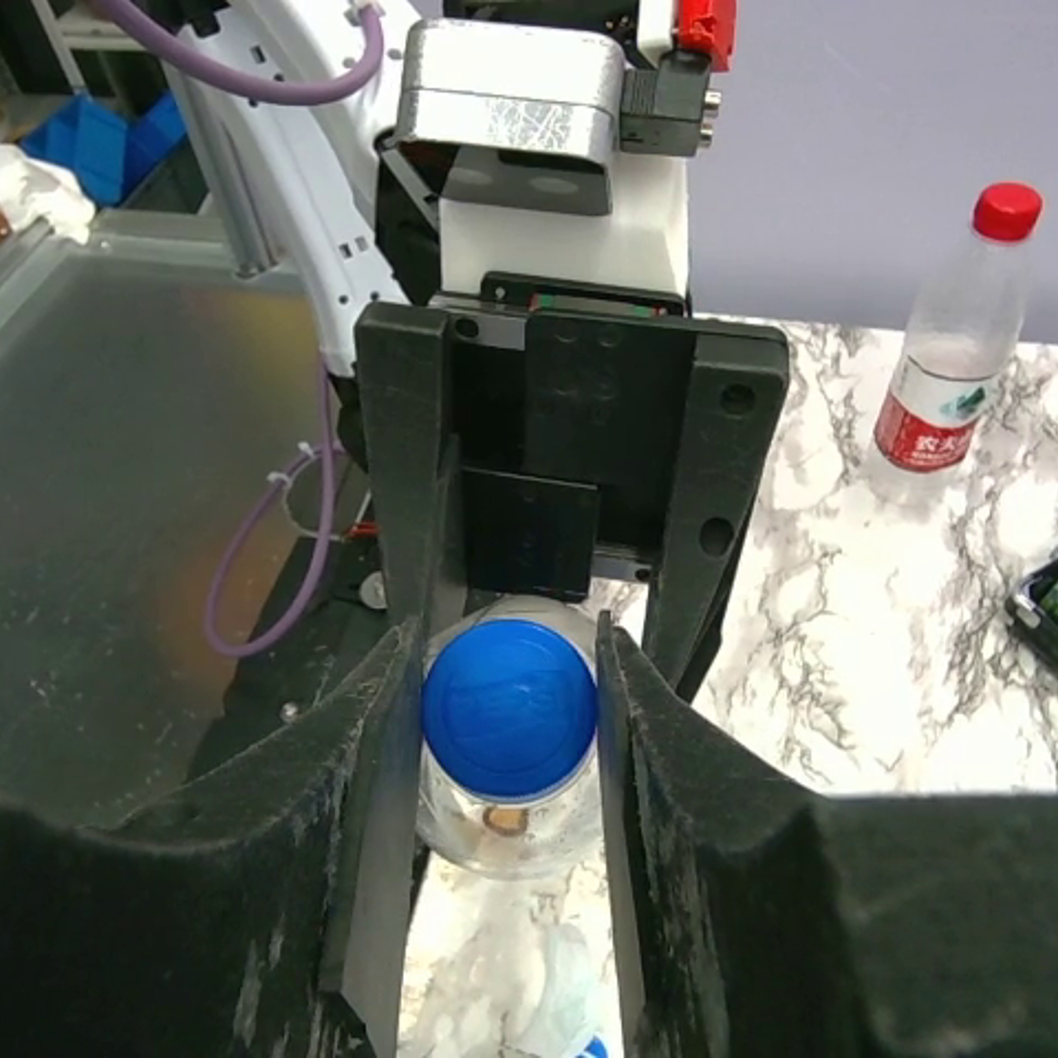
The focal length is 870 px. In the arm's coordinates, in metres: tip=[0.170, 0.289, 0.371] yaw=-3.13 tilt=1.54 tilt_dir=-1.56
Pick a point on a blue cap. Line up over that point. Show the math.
Blue cap: at (510, 688)
Spot straight below the gripper: (512, 648)
Offset right in the picture ≈ 0.000 m
Offset up in the picture ≈ -0.010 m
Picture right, in the arm's axes = (cos(yaw), sin(yaw)) = (cos(-3.13), sin(-3.13)) = (-1.000, -0.012)
Picture up, in the arm's axes = (-sin(yaw), cos(yaw)) = (0.012, -1.000)
Move = offset right * picture right + offset up * picture up = 0.000 * (-1.000, -0.012) + (-0.010) * (0.012, -1.000) = (0.000, 0.010) m
New position = tip + move = (0.170, 0.289) + (0.000, 0.010) = (0.170, 0.299) m
Distance to move = sqrt(0.000^2 + 0.010^2) = 0.010 m
Lined up to begin with (within 0.02 m)? 0.010 < 0.02, so yes
